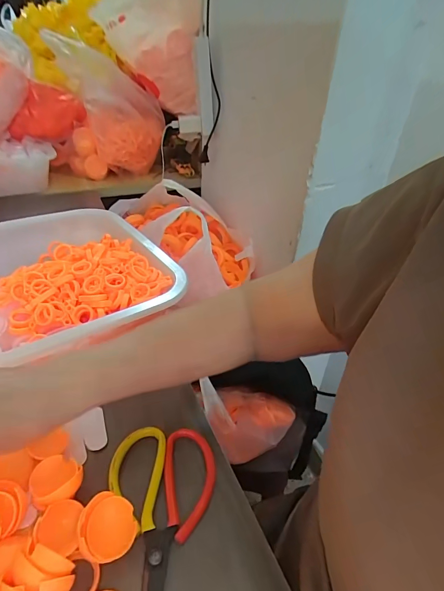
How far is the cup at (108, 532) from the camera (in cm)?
26.7
